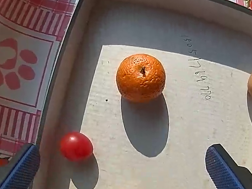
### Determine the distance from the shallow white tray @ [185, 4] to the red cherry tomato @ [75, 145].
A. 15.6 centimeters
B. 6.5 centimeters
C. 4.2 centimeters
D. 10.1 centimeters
A. 15.6 centimeters

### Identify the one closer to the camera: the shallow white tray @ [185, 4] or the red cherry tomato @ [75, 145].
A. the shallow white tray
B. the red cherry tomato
B. the red cherry tomato

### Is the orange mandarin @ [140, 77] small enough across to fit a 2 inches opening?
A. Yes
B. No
A. Yes

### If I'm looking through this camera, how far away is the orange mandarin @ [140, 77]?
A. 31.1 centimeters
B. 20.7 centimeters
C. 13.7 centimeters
C. 13.7 centimeters

